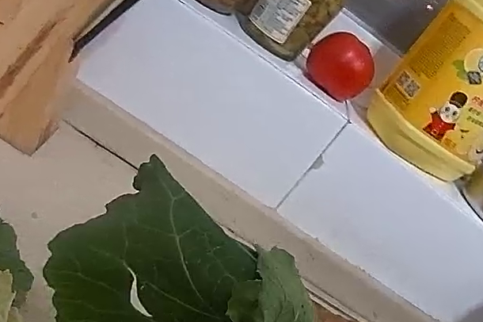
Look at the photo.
Prompt: In the picture, is moving to the tomato located at (341, 64) from the centre a move towards or away from the left edge? Format: JSON
Response: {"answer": "away from"}

Prompt: Before grasping, the arm should get the tomato located at (341, 64) into the image centre. Should the camera yaw right or left? Format: JSON
Response: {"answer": "right"}

